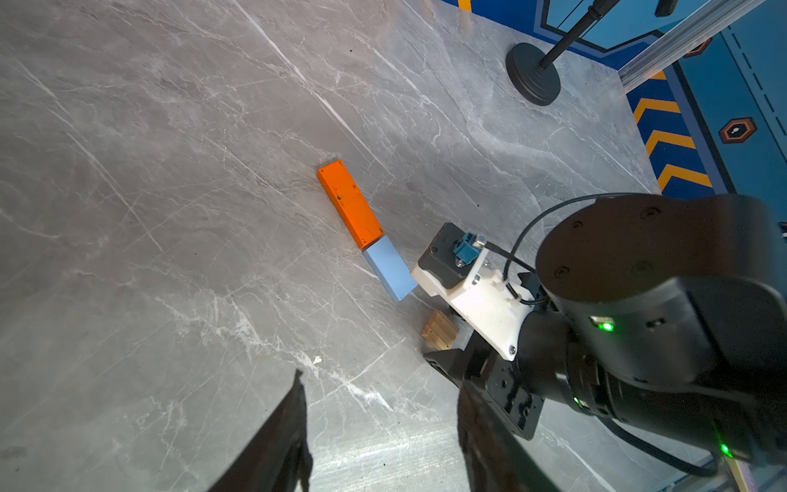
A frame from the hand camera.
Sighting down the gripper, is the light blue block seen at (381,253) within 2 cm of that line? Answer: No
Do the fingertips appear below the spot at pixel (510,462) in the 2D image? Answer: No.
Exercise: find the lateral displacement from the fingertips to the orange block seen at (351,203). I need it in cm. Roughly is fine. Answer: Approximately 4 cm left.
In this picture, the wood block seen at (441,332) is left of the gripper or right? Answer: Going by the photo, right.
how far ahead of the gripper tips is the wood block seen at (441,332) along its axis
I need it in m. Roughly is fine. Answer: 0.15 m or so.
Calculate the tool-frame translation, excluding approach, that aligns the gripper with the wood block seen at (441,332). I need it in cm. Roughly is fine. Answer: To line the gripper up with the wood block seen at (441,332) in its own frame, it should move 6 cm right and 12 cm down.
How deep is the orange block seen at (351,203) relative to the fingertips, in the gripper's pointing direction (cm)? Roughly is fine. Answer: I'd say 21 cm.
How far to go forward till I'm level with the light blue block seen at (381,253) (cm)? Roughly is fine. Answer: The light blue block seen at (381,253) is 19 cm ahead.
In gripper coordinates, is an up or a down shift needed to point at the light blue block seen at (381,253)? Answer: For pointing at the light blue block seen at (381,253), the required vertical shift in the gripper frame is down.
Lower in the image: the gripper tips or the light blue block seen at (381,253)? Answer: In the image, the gripper tips appear lower than the light blue block seen at (381,253).
